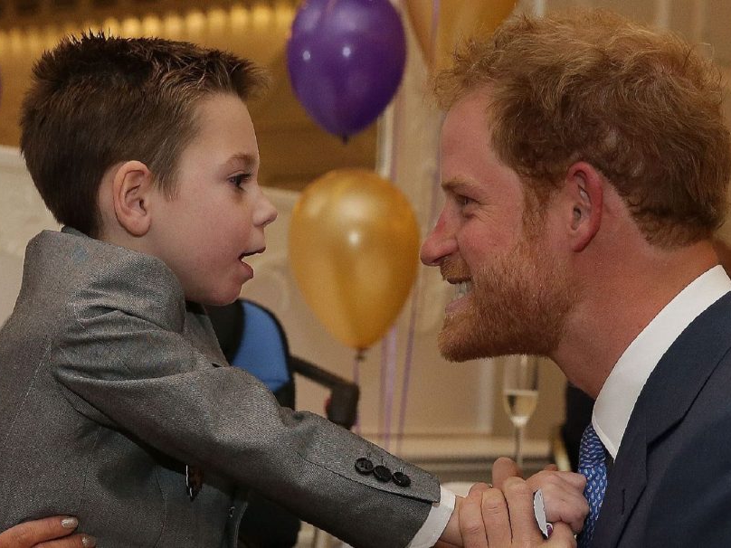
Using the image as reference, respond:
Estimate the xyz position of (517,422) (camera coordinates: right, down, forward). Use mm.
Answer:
(403, 396, 2807)

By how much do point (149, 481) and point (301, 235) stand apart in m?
1.48

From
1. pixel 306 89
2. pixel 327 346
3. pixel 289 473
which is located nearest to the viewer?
pixel 289 473

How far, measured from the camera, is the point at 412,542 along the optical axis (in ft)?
3.97

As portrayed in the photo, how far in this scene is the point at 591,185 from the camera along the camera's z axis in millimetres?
1185

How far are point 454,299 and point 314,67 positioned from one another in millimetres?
1482

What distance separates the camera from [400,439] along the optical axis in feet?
12.0

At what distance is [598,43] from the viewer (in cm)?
120

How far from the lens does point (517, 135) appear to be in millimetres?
1226

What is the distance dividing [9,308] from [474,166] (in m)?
1.83

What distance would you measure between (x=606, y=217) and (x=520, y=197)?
0.35ft

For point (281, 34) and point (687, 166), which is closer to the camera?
point (687, 166)

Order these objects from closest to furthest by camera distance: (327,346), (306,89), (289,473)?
(289,473) < (306,89) < (327,346)

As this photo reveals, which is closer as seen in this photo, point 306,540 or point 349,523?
point 349,523

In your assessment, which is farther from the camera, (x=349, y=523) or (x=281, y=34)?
(x=281, y=34)

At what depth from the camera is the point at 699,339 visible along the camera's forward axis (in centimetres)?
109

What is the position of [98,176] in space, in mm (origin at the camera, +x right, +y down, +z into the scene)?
(-346, -126, 1358)

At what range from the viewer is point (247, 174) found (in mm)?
1401

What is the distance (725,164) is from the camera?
1.24 m

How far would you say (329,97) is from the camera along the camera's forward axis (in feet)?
8.82

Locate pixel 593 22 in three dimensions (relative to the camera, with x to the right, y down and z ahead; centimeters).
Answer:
(27, -30, 127)

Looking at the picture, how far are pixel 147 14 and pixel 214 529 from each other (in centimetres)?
300

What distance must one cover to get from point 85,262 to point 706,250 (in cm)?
71
